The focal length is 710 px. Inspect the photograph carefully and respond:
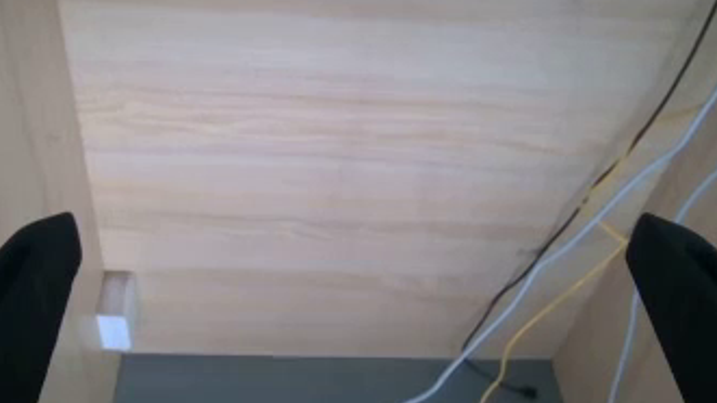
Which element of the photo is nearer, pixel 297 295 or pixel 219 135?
pixel 219 135

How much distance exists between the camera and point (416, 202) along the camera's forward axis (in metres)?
0.943

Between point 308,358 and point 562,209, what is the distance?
0.433 m

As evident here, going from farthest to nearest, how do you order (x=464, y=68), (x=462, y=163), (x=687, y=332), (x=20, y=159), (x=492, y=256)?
(x=492, y=256)
(x=462, y=163)
(x=464, y=68)
(x=20, y=159)
(x=687, y=332)

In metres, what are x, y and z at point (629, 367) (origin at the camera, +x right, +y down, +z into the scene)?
(0.355, 0.223, 0.991)

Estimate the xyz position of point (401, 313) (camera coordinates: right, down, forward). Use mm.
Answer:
(62, 170, 1085)

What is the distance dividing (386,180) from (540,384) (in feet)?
1.524

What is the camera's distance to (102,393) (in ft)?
3.087

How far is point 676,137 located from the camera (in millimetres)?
899

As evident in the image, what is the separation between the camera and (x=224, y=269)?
3.220 ft

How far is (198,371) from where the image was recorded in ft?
3.519

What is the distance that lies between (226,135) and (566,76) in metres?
0.379

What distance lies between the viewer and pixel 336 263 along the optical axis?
3.279 feet

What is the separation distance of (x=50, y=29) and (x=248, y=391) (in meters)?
0.593

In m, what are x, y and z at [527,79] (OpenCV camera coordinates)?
(0.182, -0.128, 0.839)

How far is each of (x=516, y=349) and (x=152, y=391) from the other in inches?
22.22

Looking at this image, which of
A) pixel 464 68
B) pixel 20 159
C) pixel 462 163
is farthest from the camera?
pixel 462 163

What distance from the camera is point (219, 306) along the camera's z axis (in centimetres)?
103.0

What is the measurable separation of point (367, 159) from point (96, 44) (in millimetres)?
326

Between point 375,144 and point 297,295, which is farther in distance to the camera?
point 297,295

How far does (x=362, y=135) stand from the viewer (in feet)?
2.830

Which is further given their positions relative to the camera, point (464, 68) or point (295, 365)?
point (295, 365)

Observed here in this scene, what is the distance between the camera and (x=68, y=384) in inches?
29.94
